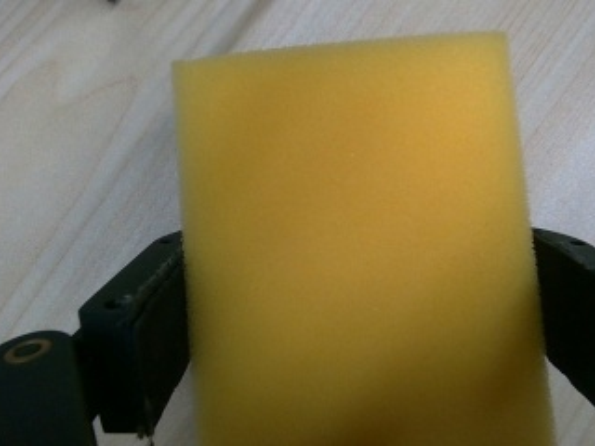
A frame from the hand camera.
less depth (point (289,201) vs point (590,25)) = Point (289,201).
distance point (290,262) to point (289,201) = 11 millimeters.
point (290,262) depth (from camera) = 72 millimeters.
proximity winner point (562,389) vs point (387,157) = Point (387,157).
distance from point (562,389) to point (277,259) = 88 millimeters.
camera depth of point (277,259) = 73 millimeters.
